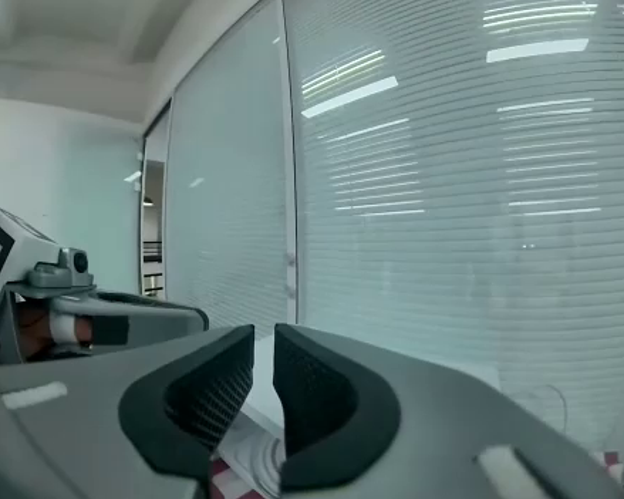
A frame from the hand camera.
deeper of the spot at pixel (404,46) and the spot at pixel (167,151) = the spot at pixel (167,151)
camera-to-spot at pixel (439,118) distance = 46.2cm
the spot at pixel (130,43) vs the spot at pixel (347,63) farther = the spot at pixel (130,43)
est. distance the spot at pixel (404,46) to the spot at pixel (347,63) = 19.4cm
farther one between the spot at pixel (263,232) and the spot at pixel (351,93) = the spot at pixel (263,232)
